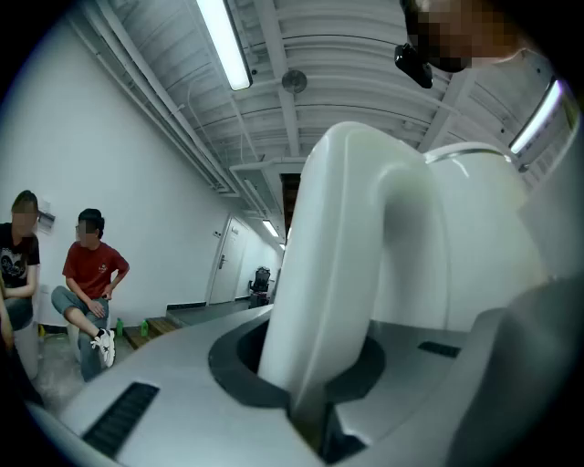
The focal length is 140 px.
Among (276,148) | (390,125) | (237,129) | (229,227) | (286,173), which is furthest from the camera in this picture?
(229,227)

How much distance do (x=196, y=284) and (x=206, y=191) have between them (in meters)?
1.748

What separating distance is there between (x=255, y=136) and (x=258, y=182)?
40.63 inches

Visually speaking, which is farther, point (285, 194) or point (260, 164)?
point (285, 194)

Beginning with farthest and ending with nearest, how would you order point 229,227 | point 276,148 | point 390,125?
point 229,227 > point 276,148 > point 390,125

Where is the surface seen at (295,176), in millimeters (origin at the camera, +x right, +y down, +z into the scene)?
(45, -964, 2174)

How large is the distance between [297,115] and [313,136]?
1.138 ft

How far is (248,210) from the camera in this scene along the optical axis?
340.9 centimetres

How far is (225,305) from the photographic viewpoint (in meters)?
2.957

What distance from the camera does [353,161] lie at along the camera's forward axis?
0.063 m

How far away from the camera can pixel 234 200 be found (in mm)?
3131

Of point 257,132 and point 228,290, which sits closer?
point 257,132

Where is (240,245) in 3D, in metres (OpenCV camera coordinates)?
(-1.426, 0.310, 3.633)

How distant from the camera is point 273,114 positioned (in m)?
1.341

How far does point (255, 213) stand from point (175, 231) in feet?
6.694

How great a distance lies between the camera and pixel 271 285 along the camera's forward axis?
5.023 metres

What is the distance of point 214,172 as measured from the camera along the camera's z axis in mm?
1982

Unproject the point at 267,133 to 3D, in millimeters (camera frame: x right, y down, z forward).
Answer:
(-335, -1378, 1613)

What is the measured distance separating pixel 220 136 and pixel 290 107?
1.182 m

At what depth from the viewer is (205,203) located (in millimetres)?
2281

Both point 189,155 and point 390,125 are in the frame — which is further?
point 189,155

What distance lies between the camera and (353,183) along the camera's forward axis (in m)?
0.061

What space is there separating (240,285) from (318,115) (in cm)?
429.5
